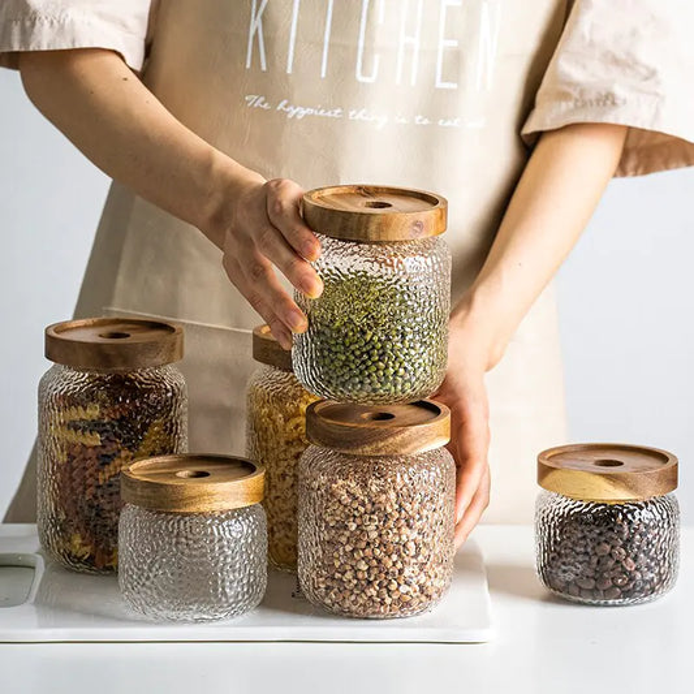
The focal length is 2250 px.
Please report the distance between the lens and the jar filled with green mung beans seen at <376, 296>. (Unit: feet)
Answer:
4.6 ft.
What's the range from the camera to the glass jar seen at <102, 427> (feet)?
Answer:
5.0 ft.
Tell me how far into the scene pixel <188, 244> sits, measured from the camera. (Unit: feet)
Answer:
6.0 ft.
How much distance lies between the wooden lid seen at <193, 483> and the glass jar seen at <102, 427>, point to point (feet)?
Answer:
0.4 ft.
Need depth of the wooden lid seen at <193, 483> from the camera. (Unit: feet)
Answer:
4.7 ft.
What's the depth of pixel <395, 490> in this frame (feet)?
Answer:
4.7 ft.
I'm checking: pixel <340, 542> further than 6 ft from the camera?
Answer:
No.
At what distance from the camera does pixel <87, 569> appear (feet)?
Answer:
5.1 ft.
